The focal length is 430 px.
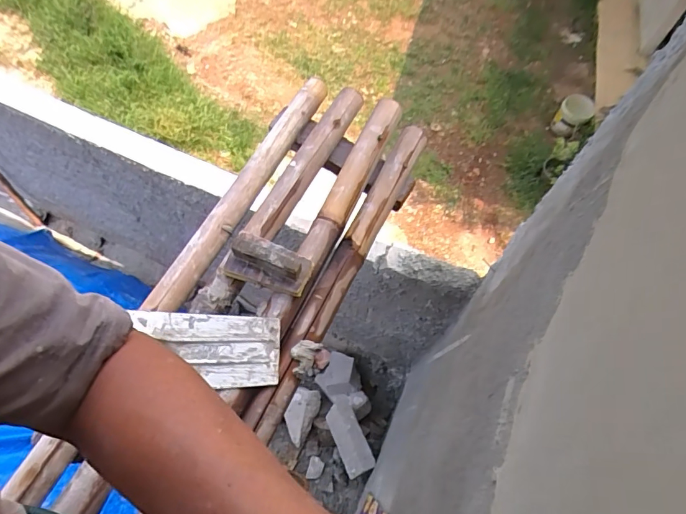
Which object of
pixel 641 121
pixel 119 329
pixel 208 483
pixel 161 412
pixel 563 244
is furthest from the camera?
pixel 563 244

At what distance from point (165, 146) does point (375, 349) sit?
1260mm

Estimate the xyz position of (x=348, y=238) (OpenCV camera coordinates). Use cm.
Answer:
(0.8, -2.8, 63.4)

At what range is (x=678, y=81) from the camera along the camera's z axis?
1.626 ft

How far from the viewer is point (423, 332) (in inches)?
63.23

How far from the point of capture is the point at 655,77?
0.582 meters

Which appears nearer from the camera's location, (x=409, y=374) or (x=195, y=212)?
(x=195, y=212)

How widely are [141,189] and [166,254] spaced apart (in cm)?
63.1

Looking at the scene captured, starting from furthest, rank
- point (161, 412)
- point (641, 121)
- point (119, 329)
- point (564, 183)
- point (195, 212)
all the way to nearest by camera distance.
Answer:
point (195, 212) > point (564, 183) > point (641, 121) > point (119, 329) > point (161, 412)

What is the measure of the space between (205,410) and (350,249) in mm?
404

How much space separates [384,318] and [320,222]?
3.678 feet

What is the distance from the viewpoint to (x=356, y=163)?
672 mm

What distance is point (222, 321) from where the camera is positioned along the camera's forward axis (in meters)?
0.553

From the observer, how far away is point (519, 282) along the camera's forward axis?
2.660ft

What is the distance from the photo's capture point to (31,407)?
0.240m

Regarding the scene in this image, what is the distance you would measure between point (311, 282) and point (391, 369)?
5.527ft

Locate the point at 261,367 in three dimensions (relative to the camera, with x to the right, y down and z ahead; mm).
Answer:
(-101, 136, 534)

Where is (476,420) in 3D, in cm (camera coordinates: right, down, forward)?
(21.1, 26.0, 68.6)

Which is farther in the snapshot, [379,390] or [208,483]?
[379,390]

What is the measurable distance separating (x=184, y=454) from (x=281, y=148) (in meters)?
0.554

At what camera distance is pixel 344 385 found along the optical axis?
206.2 cm

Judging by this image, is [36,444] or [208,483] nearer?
[208,483]

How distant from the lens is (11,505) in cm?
40.1
